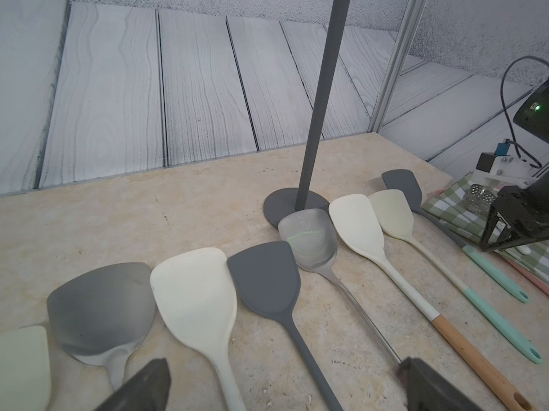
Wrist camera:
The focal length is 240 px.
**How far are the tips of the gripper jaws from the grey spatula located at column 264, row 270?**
21.9 centimetres from the fingertips.

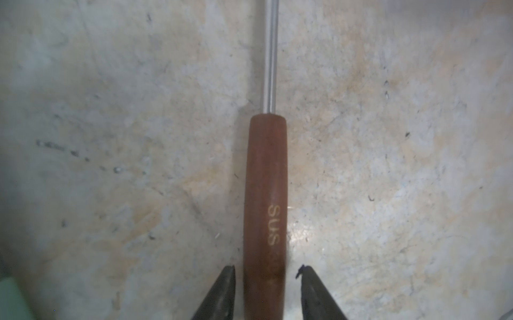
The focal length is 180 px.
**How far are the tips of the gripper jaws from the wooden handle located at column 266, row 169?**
5.2 centimetres from the fingertips.

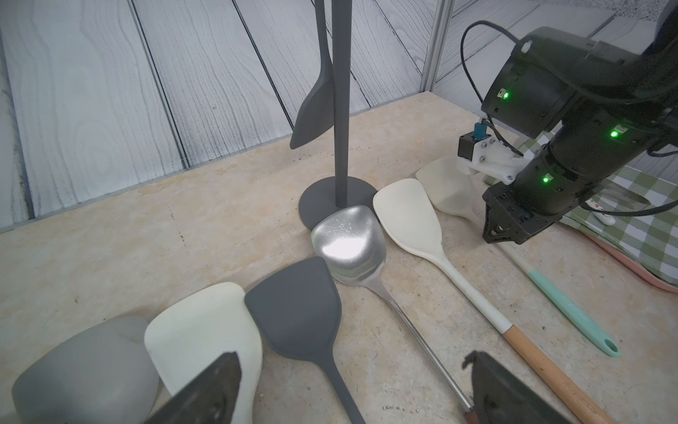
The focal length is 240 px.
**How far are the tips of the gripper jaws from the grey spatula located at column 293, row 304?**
16.6 centimetres from the fingertips.

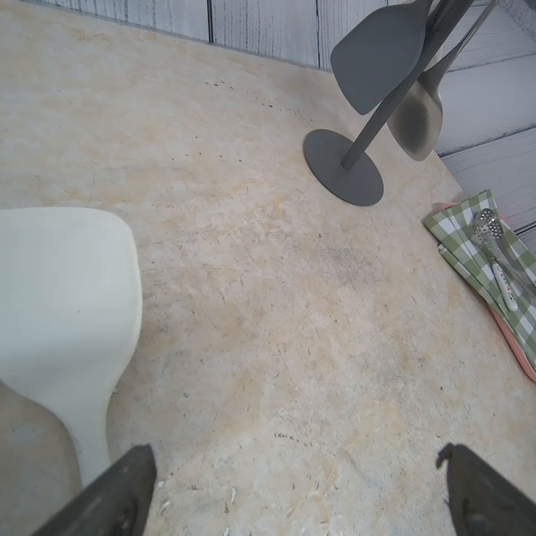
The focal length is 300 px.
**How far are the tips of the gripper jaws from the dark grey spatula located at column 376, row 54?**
35.5 centimetres from the fingertips.

